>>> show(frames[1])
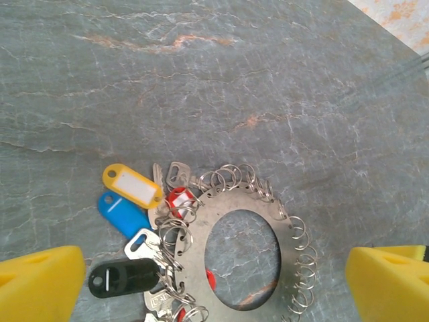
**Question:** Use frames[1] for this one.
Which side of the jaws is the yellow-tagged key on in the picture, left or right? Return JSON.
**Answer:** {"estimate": "left"}

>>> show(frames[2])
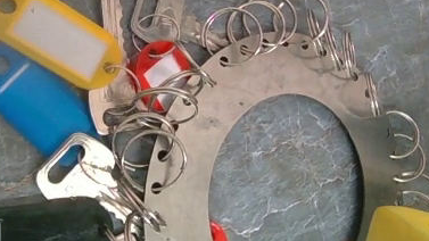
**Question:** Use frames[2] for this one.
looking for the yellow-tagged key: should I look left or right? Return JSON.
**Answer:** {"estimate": "left"}

